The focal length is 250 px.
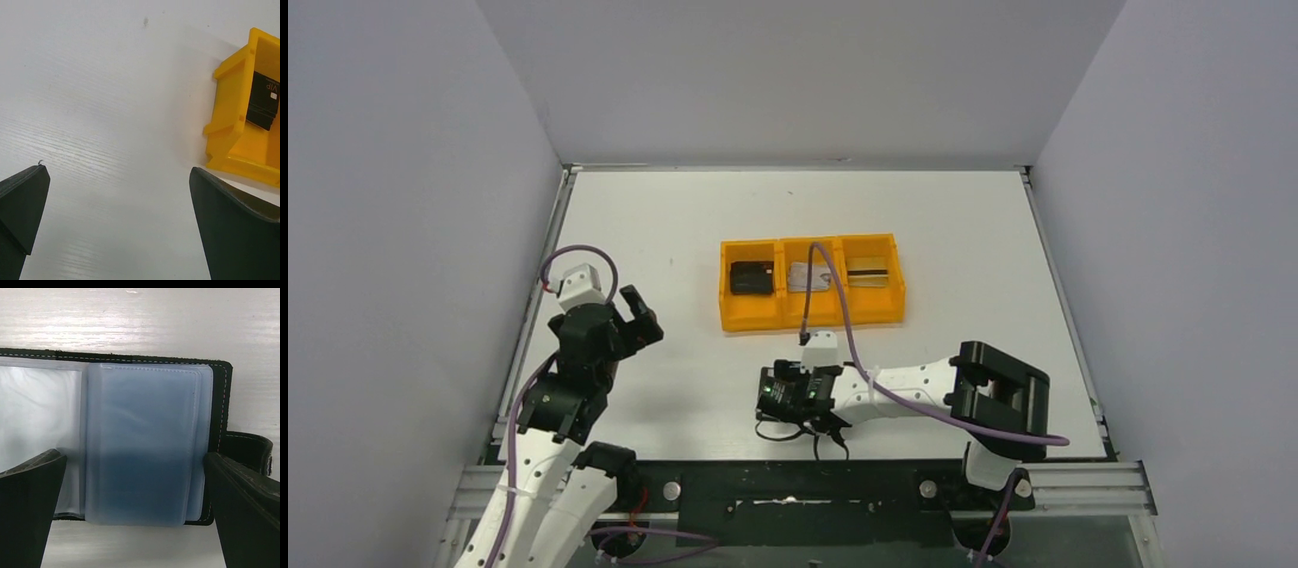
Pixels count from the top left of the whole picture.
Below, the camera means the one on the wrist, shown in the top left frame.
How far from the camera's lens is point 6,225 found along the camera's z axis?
0.096 meters

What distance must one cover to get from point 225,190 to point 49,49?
29.5 cm

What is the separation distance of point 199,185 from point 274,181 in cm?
26.8

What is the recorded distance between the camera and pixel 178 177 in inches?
13.35

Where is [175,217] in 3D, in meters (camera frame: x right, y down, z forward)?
(0.045, 0.100, 0.327)

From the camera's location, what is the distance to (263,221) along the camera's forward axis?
0.236 ft

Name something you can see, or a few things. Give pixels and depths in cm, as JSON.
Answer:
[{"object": "tray", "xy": [231, 133], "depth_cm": 29.3}]

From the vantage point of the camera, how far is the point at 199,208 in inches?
5.07

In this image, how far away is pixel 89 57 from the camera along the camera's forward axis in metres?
0.332

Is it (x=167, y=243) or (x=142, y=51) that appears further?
(x=142, y=51)

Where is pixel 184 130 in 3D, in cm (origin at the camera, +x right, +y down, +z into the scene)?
(6.1, -1.3, 35.5)

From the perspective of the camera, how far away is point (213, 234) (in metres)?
0.108

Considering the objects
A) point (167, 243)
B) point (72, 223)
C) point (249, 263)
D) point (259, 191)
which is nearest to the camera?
point (249, 263)

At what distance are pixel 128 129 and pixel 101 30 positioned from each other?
0.464ft

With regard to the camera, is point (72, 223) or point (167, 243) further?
point (167, 243)

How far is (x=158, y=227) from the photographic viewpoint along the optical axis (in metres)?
0.318

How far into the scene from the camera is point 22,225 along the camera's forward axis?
0.110 metres

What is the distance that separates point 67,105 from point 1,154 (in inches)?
3.80
